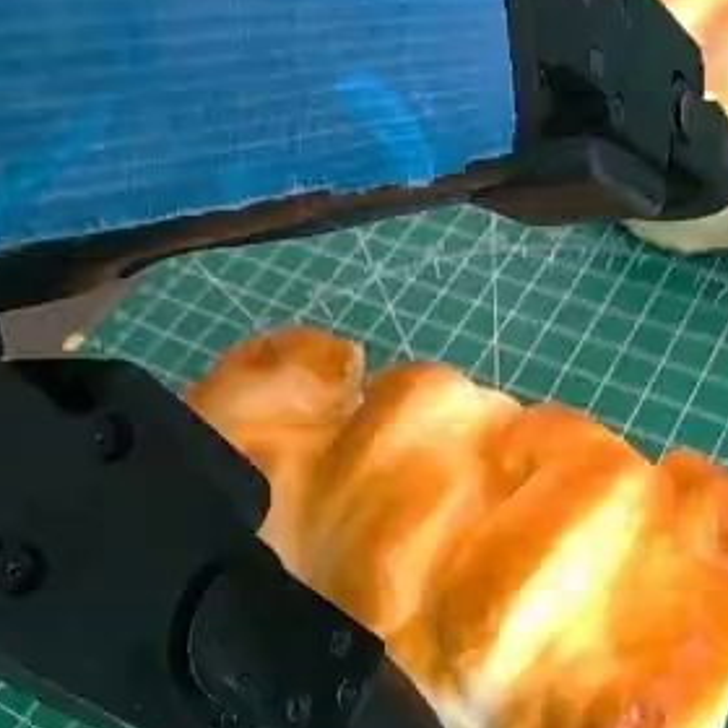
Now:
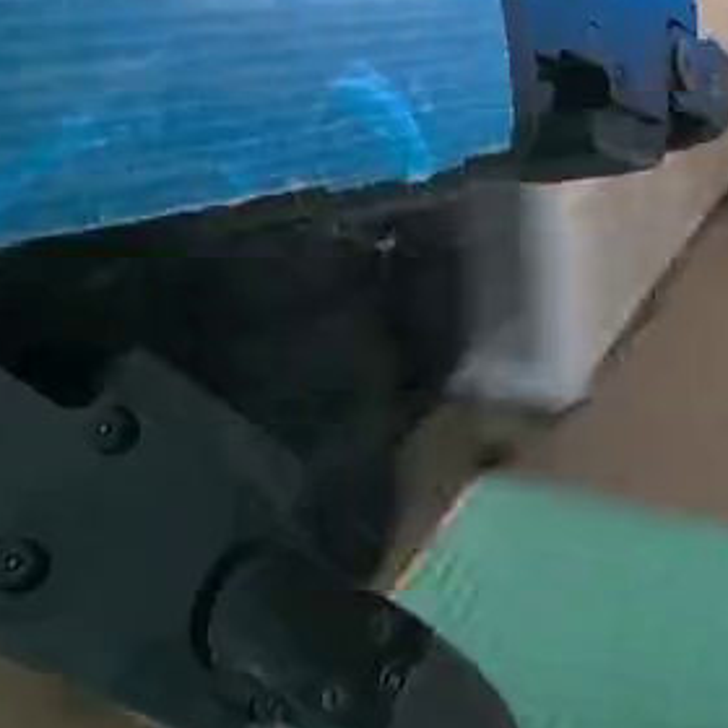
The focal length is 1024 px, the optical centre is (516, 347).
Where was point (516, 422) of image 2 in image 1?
out of view
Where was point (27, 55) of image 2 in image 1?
on the gripper
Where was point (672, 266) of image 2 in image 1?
out of view
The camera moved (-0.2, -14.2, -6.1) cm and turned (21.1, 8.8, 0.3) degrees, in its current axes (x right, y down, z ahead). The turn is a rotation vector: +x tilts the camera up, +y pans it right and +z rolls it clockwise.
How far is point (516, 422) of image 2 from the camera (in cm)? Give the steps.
Match in image 1: out of view, so can't triangulate
Estimated depth ≈ 178.8 cm
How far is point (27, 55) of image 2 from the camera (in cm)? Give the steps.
Match in image 1: it moves with the camera, so can't triangulate
Estimated depth ≈ 5.2 cm
